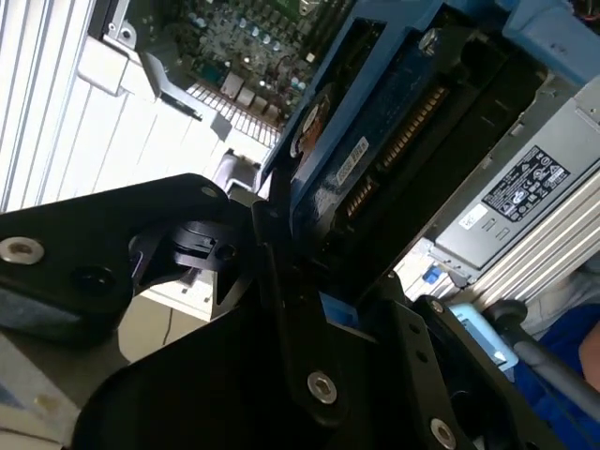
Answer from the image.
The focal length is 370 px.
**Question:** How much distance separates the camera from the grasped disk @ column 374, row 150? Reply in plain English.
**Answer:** Roughly 0.103 m.

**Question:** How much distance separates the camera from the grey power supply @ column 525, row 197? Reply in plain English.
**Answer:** Roughly 0.344 m.

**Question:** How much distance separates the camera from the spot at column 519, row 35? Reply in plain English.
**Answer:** Roughly 0.080 m.

